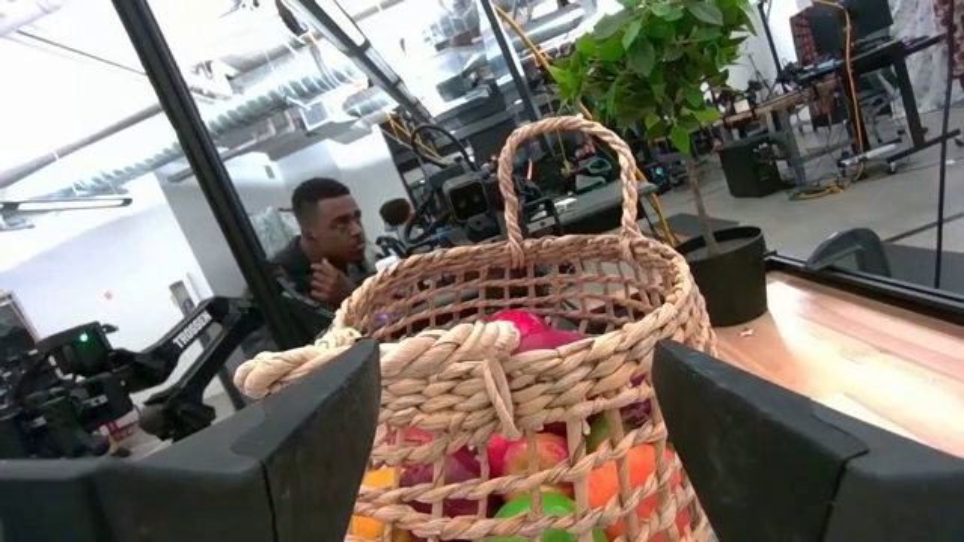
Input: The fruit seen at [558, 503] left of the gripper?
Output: No
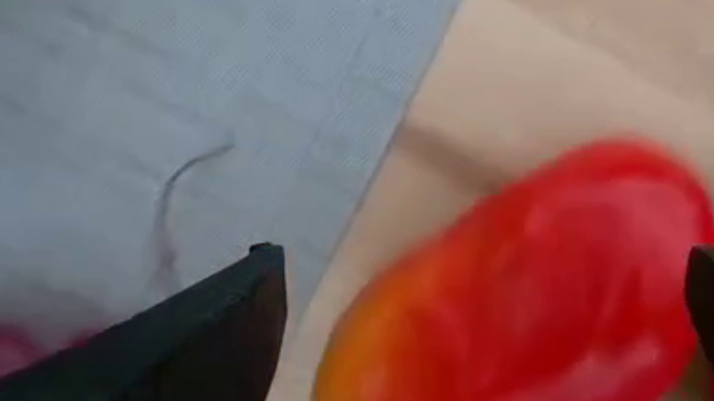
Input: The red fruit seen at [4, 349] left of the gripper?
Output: Yes
